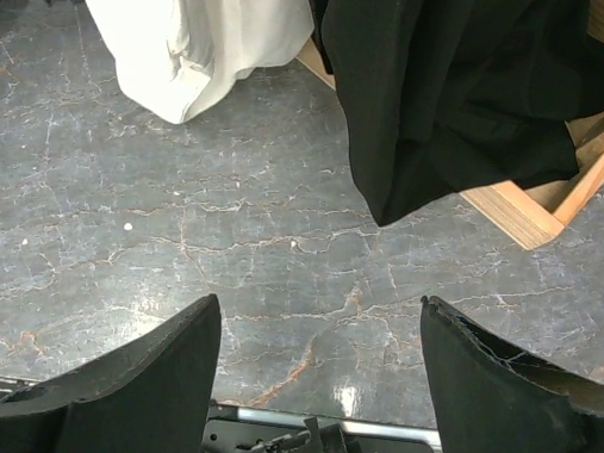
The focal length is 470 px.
[INFO] the wooden box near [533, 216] side relative to gripper (left/right): right
[INFO] the wooden box along-axis distance ahead of gripper (m): 0.194
